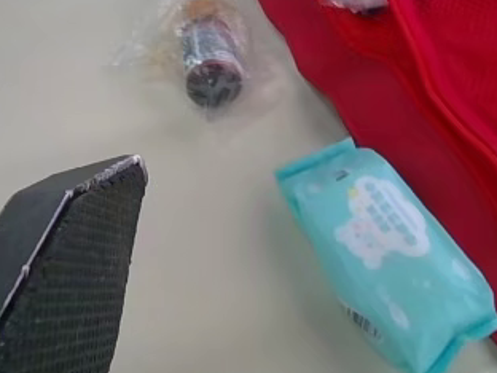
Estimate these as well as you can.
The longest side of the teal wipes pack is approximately ten centimetres.
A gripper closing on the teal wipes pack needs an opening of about five centimetres.
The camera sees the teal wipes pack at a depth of twenty-three centimetres.
